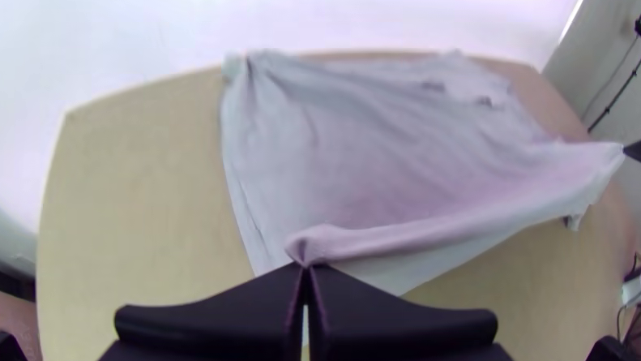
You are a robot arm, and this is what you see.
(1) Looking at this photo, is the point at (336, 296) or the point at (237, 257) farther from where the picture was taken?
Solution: The point at (237, 257)
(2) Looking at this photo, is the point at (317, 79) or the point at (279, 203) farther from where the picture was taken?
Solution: The point at (317, 79)
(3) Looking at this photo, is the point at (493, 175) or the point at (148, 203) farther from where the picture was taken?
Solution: The point at (493, 175)
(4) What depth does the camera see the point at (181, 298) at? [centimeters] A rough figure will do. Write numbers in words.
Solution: Twenty-two centimetres
